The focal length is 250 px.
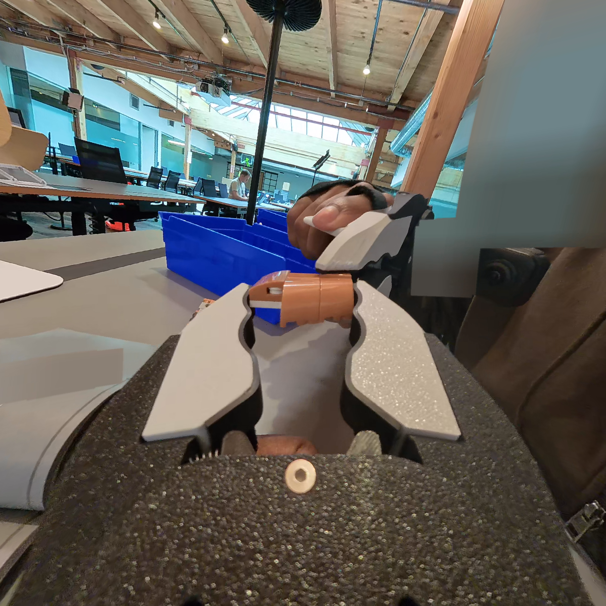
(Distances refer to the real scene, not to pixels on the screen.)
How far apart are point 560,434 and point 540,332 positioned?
0.087 metres

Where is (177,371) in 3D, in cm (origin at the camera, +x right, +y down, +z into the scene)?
(-3.8, 2.1, 7.7)

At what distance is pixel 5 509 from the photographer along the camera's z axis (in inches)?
4.67

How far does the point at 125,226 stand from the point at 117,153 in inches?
30.35

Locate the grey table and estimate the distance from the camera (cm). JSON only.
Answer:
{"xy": [98, 282], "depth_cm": 37.3}

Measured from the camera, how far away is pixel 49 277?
0.343 metres

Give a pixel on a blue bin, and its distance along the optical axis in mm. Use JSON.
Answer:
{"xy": [216, 254], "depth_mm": 393}

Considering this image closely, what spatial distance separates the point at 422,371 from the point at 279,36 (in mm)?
1885

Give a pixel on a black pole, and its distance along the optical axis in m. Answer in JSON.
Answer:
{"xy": [265, 124], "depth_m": 1.456}

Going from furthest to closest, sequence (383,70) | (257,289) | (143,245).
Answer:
(383,70), (143,245), (257,289)

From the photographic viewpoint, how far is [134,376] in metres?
0.076

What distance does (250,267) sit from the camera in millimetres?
361

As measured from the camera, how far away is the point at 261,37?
414.6cm

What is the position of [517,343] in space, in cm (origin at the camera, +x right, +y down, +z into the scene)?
(22.2, 4.2, 26.4)

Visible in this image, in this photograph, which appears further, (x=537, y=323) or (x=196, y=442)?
(x=537, y=323)

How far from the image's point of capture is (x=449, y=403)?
6.7 centimetres

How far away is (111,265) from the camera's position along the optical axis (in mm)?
438

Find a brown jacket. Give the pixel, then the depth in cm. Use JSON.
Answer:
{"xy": [541, 377], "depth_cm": 23.3}

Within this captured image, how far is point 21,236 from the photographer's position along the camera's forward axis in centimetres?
164.0

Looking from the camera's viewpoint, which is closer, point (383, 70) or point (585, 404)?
point (585, 404)

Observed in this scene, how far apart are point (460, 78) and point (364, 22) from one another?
331.2 centimetres
